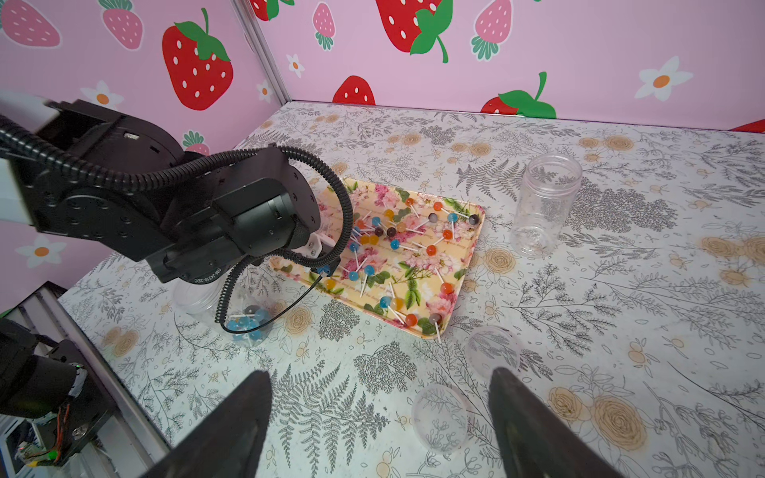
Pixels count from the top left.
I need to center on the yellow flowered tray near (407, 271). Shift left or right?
Hmm, right.
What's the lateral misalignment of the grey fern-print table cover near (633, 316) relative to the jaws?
Approximately 27.7 centimeters to the right.
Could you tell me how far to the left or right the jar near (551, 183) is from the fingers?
About 18.9 centimeters to the right, I think.
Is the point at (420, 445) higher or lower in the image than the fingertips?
The point at (420, 445) is lower in the image.
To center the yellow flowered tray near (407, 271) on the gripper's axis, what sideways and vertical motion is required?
Move the gripper 4.0 centimeters to the right and 12.6 centimeters down.
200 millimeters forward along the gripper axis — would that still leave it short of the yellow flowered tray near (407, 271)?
Yes.
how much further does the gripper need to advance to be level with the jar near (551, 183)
22.7 centimeters.
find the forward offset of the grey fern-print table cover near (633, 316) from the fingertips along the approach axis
16.3 centimeters forward.
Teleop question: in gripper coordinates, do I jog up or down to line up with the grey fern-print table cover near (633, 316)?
Move down.
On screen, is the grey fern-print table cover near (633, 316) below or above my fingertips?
The grey fern-print table cover near (633, 316) appears above the fingertips in the picture.
